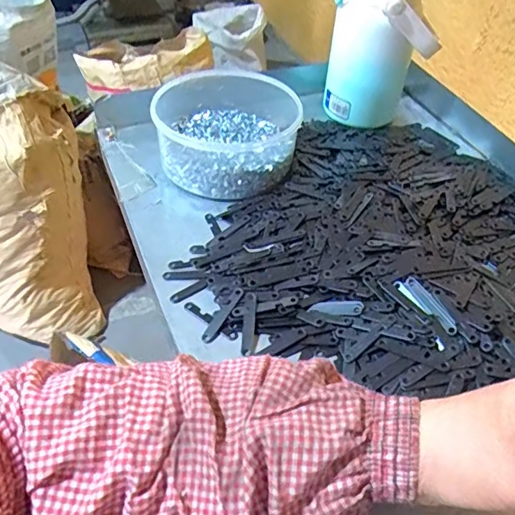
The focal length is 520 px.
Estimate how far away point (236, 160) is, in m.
0.519
